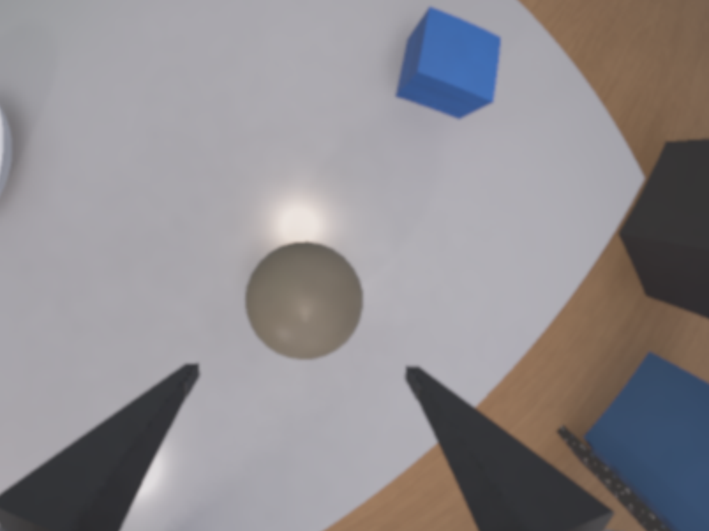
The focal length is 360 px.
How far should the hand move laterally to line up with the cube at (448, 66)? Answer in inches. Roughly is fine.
Right by 3 inches
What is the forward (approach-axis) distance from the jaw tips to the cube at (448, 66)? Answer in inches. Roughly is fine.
2 inches
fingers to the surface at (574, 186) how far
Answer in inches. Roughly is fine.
10 inches
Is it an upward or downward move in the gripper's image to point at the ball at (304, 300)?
Up
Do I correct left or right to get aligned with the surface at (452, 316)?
Right
